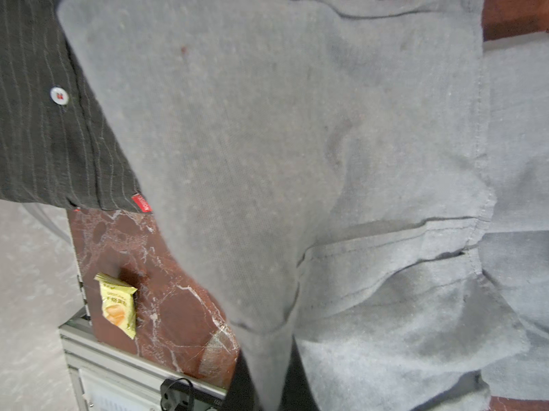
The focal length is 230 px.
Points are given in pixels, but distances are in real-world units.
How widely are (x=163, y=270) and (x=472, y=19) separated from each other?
0.326 metres

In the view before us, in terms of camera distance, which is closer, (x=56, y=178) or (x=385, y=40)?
(x=385, y=40)

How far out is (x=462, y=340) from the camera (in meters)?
0.142

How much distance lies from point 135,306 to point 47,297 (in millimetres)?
191

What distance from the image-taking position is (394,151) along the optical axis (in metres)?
0.130

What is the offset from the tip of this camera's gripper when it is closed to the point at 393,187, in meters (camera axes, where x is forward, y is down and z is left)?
(0.040, -0.060, -0.070)

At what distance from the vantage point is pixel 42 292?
14.38 inches

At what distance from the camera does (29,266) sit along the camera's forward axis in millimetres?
347

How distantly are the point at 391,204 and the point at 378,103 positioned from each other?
0.177 feet

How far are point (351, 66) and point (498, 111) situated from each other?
0.081m

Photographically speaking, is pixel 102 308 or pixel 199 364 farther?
pixel 102 308

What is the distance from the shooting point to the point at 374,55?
0.123 m

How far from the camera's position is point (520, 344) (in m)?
0.135

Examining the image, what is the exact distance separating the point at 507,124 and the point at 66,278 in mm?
571

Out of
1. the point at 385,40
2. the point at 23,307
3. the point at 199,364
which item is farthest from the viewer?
the point at 23,307

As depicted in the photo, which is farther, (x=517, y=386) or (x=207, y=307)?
(x=207, y=307)

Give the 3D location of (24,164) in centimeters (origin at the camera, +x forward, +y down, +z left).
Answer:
(19.7, -3.3, 21.6)

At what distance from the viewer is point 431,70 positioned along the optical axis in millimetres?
122

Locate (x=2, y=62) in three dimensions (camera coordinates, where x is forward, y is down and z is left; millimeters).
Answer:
(181, -106, 216)

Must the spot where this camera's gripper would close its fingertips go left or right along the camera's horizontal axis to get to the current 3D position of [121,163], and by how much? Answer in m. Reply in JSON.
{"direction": "left", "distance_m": 0.120}

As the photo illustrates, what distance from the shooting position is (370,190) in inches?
5.32

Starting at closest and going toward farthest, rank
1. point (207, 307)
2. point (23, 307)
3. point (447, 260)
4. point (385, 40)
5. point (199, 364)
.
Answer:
point (385, 40), point (447, 260), point (207, 307), point (199, 364), point (23, 307)

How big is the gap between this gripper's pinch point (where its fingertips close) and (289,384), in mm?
33

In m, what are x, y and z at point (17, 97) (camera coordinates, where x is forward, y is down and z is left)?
(0.186, -0.082, 0.209)

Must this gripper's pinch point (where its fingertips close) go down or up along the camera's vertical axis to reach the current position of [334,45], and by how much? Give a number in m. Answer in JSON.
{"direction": "up", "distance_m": 0.130}

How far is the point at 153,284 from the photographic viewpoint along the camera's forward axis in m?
0.287

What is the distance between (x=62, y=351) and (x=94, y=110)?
1.453ft
